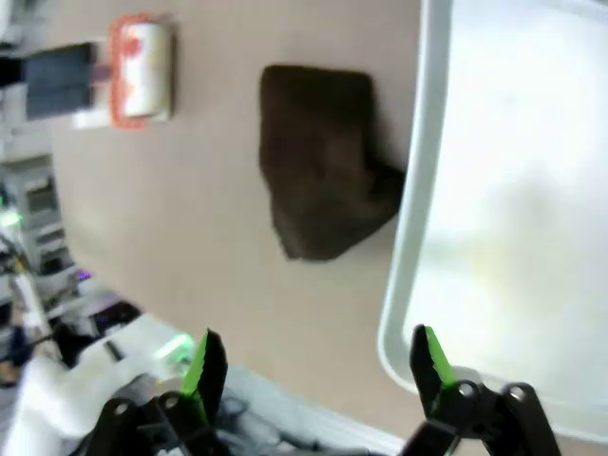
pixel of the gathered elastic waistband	no gathered elastic waistband in this image
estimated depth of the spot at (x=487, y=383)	25.6 cm
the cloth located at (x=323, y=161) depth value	24.7 cm
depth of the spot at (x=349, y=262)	30.9 cm
